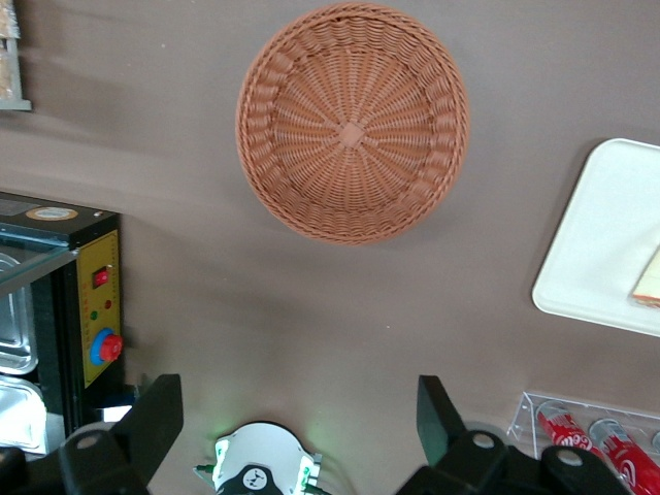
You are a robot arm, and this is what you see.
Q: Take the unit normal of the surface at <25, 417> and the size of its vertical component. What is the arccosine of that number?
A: 4 deg
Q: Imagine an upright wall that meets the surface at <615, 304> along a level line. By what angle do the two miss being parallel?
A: 89 deg
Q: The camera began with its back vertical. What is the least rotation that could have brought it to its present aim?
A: 71 deg
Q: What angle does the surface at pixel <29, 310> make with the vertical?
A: 60 deg
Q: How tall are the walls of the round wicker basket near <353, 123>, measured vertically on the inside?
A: 4.5 cm
